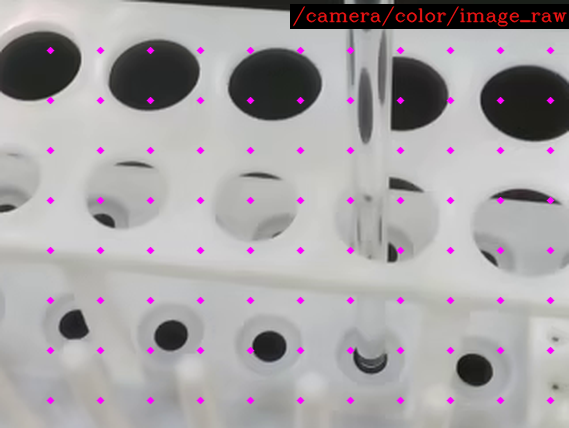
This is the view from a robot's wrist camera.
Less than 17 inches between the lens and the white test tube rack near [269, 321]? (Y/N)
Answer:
Y
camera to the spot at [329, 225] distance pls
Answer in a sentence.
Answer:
From the lens, the spot at [329, 225] is about 9.0 inches away.
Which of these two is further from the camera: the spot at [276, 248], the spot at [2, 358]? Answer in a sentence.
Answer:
In terms of distance to the camera, between the spot at [276, 248] and the spot at [2, 358] the larger belongs to the spot at [2, 358].
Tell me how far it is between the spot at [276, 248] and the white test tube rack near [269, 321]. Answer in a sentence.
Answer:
Measured point to point, the spot at [276, 248] and the white test tube rack near [269, 321] are 3.4 inches apart.
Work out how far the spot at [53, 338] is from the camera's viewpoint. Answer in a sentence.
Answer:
The spot at [53, 338] sits 12.2 inches from the camera.
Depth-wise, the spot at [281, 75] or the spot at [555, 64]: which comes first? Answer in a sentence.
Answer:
Measured from the camera, the closer of the spot at [281, 75] and the spot at [555, 64] is the spot at [555, 64].
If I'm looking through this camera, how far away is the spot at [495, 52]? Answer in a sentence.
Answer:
From where the picture was taken, the spot at [495, 52] is about 9.8 inches away.
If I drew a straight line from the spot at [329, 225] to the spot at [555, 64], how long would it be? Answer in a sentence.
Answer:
Measured point to point, the spot at [329, 225] and the spot at [555, 64] are 2.6 inches apart.
